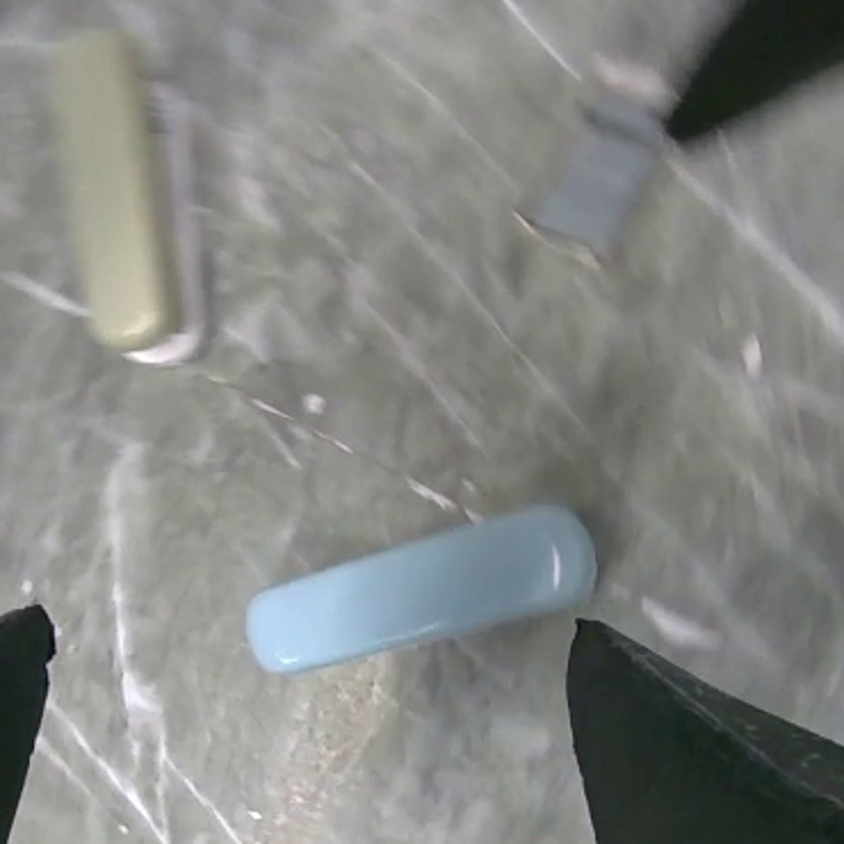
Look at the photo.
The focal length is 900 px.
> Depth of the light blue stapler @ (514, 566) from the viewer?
0.242 m
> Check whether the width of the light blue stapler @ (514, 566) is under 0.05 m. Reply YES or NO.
YES
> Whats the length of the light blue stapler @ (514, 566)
0.104 m
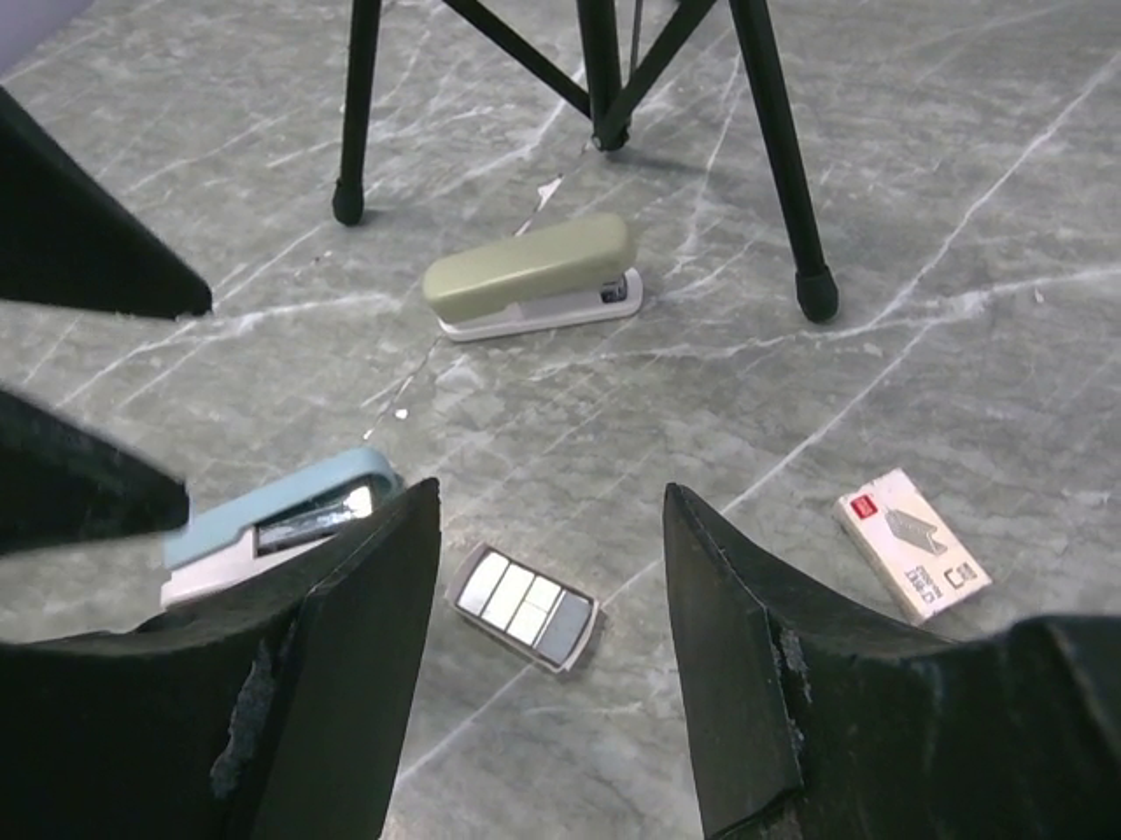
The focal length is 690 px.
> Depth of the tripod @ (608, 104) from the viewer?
0.375 m
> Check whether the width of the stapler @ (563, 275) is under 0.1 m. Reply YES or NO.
YES
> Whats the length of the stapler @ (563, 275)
0.101 m
